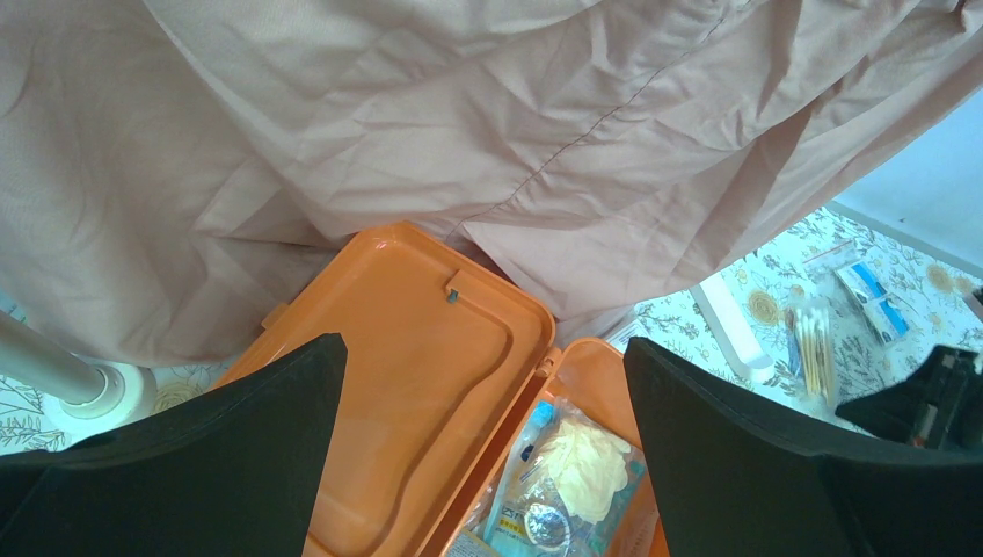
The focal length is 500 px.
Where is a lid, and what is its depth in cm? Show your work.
Pixel: (445, 331)
Endpoints: (297, 299), (481, 489)
Span in pixels = sqrt((481 - 297)^2 + (489 - 299)^2) = 264 px
True span ≈ 17.0 cm
Distance from the camera = focal length * true span / span in pixels = 500 * 17.0 / 264 = 32.2 cm
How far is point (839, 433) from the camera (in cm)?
8.0
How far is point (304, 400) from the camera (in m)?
0.116
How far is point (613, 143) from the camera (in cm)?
25.0
